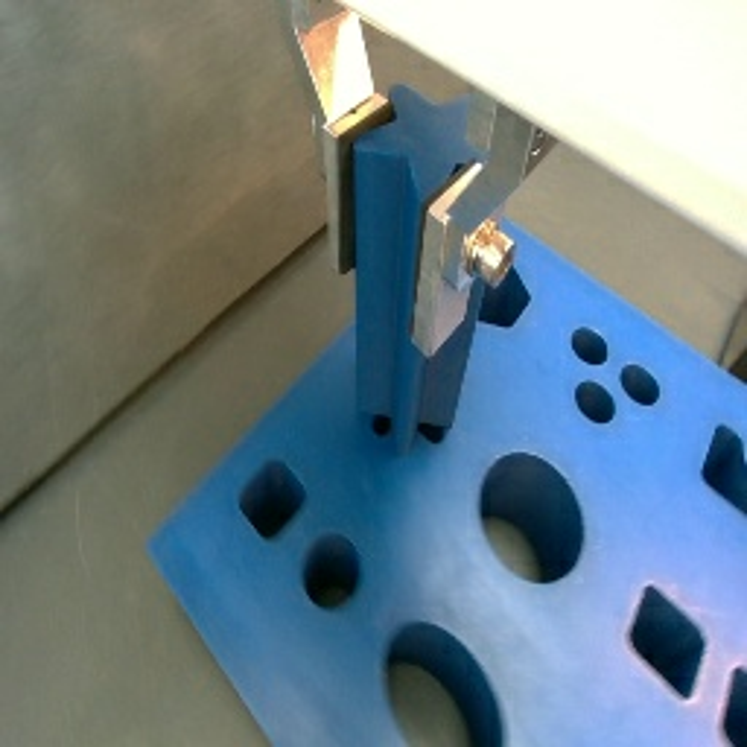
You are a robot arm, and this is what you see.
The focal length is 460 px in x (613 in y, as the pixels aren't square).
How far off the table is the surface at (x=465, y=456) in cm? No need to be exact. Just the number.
5
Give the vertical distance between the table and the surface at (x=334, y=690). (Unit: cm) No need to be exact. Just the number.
5
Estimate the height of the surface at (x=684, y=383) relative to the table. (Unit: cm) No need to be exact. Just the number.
5
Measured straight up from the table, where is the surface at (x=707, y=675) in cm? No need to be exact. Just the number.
5
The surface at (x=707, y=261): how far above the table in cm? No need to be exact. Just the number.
0
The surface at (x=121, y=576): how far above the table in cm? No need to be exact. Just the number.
0
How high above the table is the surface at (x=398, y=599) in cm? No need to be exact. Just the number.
5
